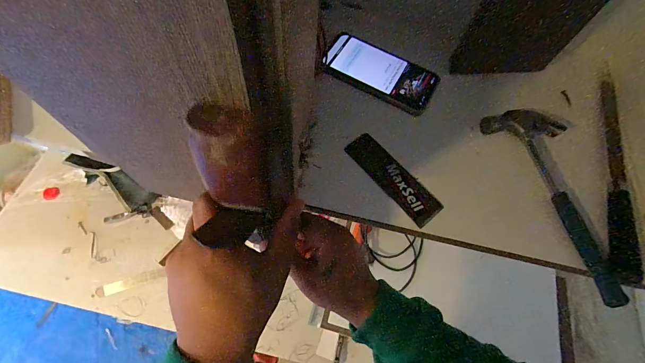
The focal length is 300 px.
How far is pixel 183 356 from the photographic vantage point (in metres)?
0.21

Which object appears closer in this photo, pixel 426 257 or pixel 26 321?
pixel 426 257

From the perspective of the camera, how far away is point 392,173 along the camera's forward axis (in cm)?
36.5

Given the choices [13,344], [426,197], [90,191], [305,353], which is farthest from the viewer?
[13,344]

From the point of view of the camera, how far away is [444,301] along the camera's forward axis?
80.1 centimetres

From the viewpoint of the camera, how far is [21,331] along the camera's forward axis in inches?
57.03

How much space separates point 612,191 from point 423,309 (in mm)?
266

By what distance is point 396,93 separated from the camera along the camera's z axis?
16.20 inches

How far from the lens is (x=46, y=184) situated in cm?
92.8

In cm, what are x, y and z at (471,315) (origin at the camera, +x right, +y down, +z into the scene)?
(37.1, 33.3, 74.1)

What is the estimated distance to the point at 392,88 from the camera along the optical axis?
0.41 m

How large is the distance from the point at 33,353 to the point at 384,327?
1.97m

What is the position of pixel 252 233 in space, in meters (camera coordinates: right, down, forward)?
(-0.057, 0.042, 0.240)

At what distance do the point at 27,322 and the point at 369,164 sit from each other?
1998 mm

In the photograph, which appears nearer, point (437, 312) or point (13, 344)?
point (437, 312)

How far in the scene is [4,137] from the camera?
343mm

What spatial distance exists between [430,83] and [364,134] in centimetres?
12.9

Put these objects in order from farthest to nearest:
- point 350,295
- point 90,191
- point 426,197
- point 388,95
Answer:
point 90,191 > point 388,95 > point 426,197 > point 350,295

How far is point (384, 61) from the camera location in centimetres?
43.5

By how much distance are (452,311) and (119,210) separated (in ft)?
3.28

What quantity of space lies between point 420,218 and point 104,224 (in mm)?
935

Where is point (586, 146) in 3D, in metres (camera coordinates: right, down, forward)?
(0.362, -0.048, 0.409)

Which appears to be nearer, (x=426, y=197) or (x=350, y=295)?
(x=350, y=295)
